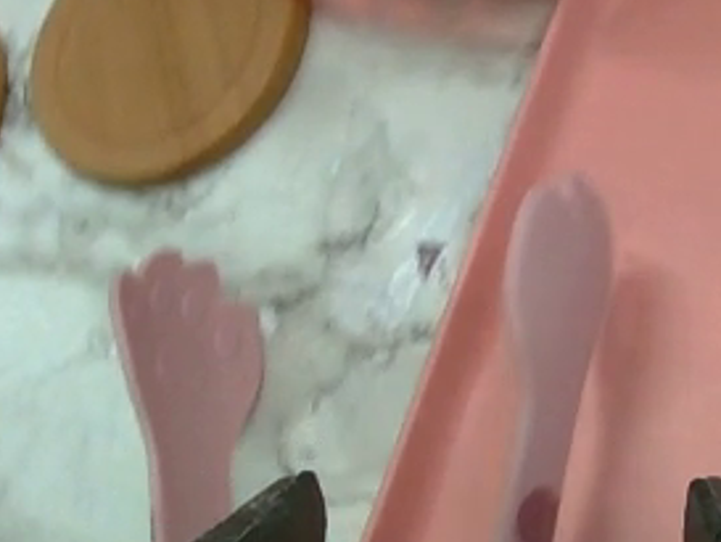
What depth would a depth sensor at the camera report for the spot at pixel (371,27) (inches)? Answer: 11.4 in
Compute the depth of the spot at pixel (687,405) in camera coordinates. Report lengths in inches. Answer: 8.3 in
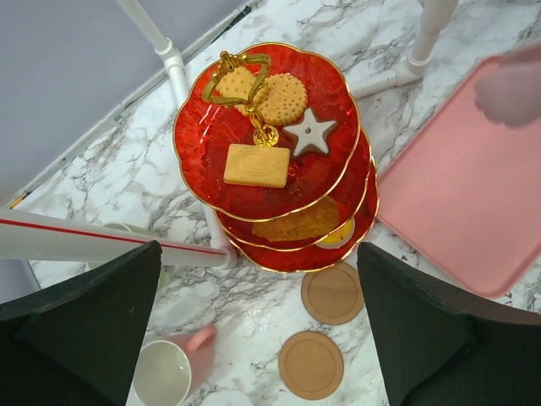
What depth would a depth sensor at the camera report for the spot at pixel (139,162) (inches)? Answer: 23.1 in
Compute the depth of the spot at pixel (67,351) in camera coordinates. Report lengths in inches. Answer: 3.2 in
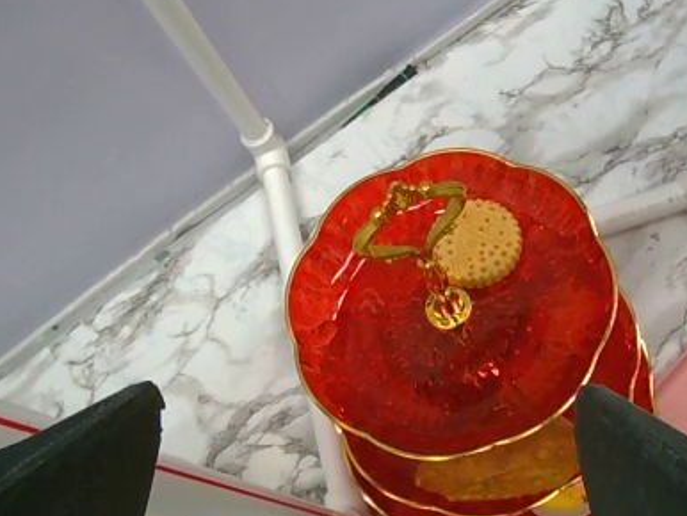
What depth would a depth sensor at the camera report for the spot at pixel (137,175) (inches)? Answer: 26.2 in
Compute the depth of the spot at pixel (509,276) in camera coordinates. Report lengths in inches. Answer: 13.8 in
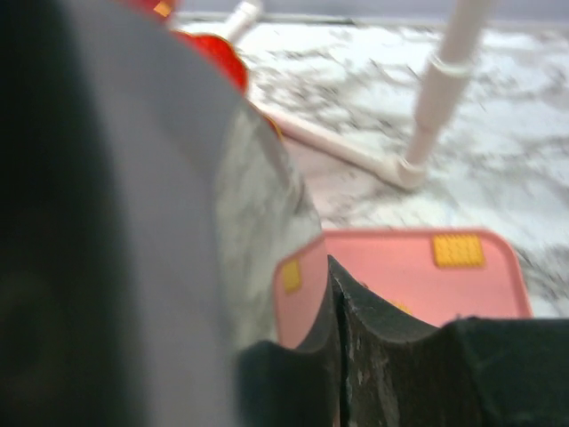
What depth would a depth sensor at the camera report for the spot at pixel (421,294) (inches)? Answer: 13.6 in
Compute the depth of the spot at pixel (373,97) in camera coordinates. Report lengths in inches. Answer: 18.9 in
